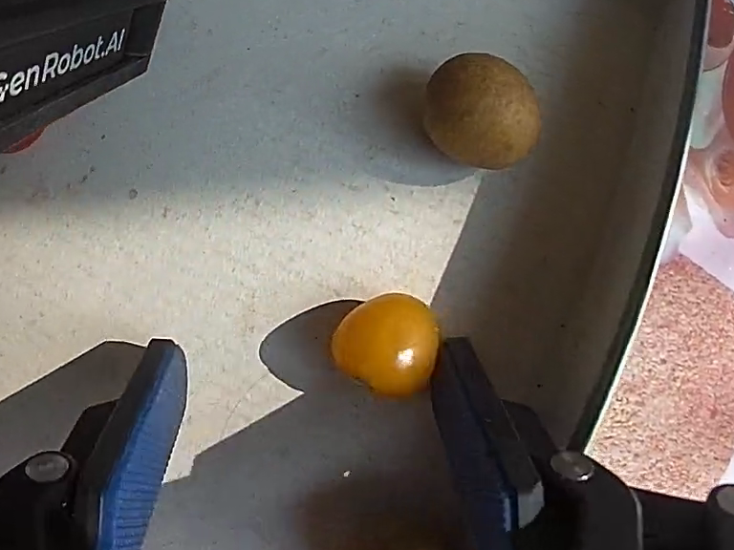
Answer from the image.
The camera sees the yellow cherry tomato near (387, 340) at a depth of 10.8 centimeters.
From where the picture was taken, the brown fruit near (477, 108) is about 11.8 centimeters away.
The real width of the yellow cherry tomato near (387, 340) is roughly 2.0 centimeters.
